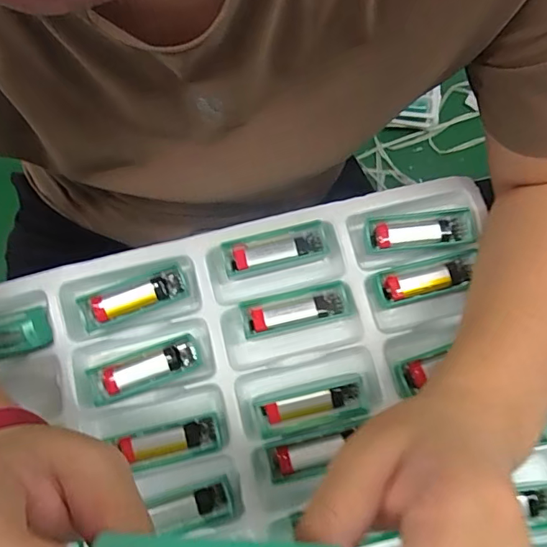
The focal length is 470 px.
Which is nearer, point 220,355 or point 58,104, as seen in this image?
point 58,104

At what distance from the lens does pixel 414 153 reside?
4.128ft

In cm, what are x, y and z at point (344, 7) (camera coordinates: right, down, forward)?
(3.7, -13.6, 24.2)

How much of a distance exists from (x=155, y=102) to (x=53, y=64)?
6.5cm

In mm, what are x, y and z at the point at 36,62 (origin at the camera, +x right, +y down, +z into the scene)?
(-123, -110, 246)

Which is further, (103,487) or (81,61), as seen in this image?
(81,61)

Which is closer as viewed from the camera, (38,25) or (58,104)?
(38,25)

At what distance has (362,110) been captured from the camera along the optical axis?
0.997ft

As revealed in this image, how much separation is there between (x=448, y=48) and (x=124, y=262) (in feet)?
0.850

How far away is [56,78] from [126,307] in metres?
0.163

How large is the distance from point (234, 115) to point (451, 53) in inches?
5.46

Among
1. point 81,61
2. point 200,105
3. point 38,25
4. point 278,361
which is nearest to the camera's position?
point 38,25

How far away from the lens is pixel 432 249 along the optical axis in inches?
14.18

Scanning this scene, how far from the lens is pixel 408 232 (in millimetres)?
362

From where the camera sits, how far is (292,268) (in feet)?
1.239

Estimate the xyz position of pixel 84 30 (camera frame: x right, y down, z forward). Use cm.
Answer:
(-9.6, -12.3, 24.0)

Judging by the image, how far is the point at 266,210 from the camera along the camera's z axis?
18.22 inches

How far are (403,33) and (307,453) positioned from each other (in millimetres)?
270

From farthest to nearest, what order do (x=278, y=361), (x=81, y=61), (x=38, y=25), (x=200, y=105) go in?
1. (x=278, y=361)
2. (x=200, y=105)
3. (x=81, y=61)
4. (x=38, y=25)

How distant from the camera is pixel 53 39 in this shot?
0.239 m

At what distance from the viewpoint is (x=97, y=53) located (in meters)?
0.255

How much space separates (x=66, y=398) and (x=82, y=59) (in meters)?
0.224

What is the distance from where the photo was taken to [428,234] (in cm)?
36.2
